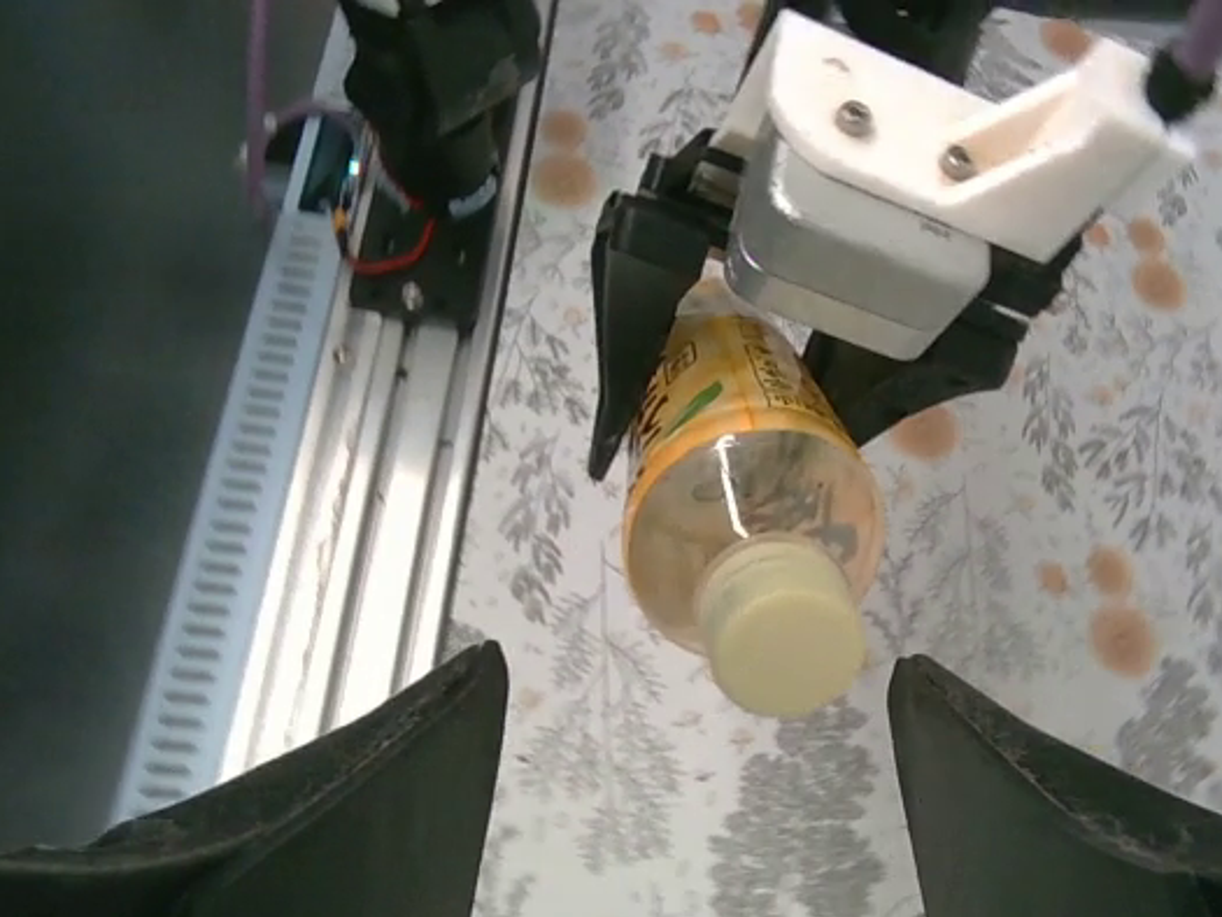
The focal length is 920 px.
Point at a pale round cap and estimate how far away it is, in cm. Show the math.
Location: (778, 610)
Edge pixels: (752, 542), (809, 714)
Span in the image = sqrt((809 - 752)^2 + (714 - 542)^2) = 181 px
Physical span ≈ 3.4 cm
Depth = focal length * physical span / span in the image = 920 * 3.4 / 181 = 17.3 cm
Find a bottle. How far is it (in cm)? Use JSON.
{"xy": [752, 536], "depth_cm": 18.0}
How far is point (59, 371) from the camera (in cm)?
47.4
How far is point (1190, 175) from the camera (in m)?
0.666
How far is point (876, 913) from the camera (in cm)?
45.8
